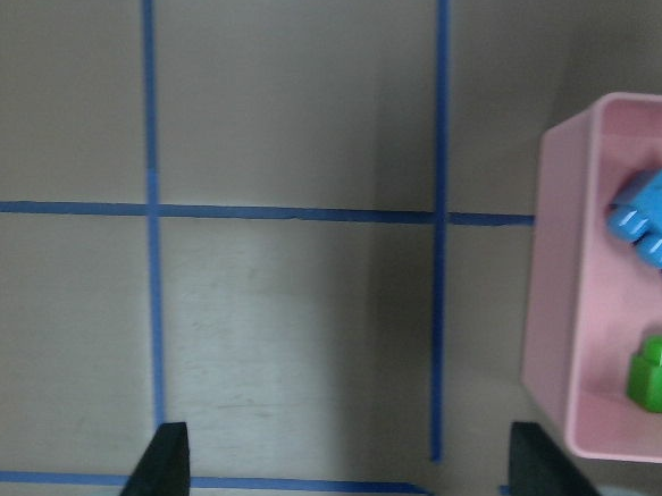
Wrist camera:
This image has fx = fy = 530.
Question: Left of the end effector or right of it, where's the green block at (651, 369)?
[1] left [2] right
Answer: 2

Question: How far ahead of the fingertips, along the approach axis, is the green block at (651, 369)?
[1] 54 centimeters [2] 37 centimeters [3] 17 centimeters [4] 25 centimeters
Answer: 4

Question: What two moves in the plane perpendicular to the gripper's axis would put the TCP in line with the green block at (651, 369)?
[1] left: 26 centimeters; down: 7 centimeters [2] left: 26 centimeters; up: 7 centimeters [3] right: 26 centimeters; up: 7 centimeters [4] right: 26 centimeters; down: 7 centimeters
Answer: 4

